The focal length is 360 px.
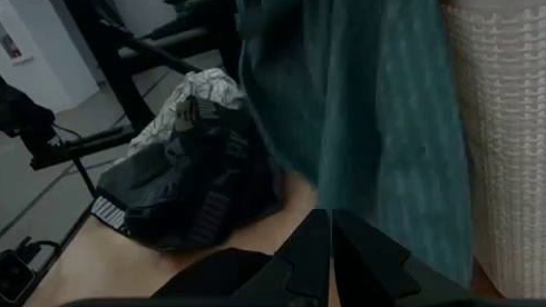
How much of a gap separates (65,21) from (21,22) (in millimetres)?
470

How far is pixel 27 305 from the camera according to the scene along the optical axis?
39.9cm

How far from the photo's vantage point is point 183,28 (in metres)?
1.09

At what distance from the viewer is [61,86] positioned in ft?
12.79

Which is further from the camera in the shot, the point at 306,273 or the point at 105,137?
the point at 105,137

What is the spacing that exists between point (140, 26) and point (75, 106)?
1122mm

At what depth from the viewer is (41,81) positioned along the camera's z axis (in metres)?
3.86

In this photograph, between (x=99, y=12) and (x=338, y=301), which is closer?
(x=338, y=301)

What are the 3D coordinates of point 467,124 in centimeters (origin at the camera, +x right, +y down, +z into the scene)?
(10.2, -1.6, 18.3)

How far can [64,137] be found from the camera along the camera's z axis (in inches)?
34.72

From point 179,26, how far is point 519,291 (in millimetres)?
1086

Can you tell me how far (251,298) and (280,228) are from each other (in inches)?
12.77

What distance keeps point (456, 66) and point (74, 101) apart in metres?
4.45

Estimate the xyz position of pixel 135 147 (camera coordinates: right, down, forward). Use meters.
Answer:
(-0.229, -0.010, 0.621)

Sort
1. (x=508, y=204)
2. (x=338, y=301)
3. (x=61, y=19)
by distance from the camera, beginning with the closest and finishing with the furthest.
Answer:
(x=508, y=204)
(x=338, y=301)
(x=61, y=19)

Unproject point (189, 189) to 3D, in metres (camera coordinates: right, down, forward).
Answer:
(-0.092, 0.041, 0.413)

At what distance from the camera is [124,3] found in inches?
158.37

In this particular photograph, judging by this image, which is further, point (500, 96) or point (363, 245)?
point (500, 96)

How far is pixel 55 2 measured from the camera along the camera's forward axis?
12.942 ft

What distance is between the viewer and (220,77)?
67.6 centimetres

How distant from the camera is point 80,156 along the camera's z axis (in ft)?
2.77

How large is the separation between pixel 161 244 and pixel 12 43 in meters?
4.23

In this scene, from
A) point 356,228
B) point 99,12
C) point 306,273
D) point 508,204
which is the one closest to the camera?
point 306,273
